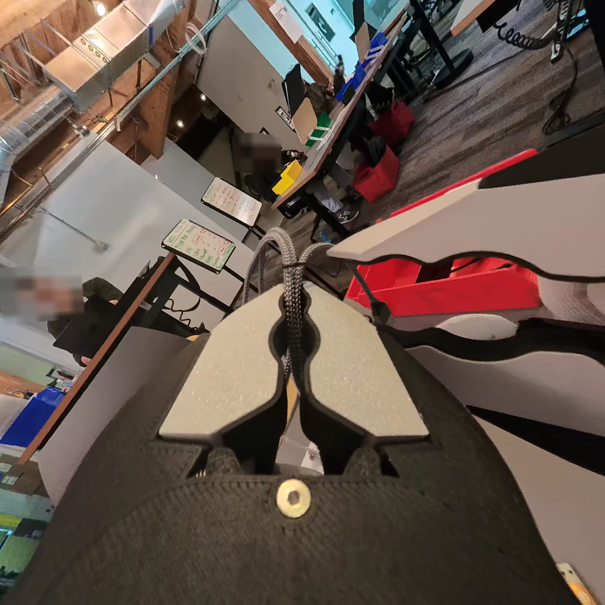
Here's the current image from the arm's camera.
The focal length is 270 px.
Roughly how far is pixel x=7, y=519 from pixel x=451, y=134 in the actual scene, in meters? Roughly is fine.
7.83 meters
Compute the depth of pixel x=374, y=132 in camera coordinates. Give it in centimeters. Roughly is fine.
313 centimeters
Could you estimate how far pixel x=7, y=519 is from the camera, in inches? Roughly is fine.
162 inches
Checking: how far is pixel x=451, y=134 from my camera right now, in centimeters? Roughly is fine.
231 centimeters
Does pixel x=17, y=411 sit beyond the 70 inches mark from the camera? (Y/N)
N
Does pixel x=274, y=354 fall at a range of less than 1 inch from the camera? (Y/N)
N
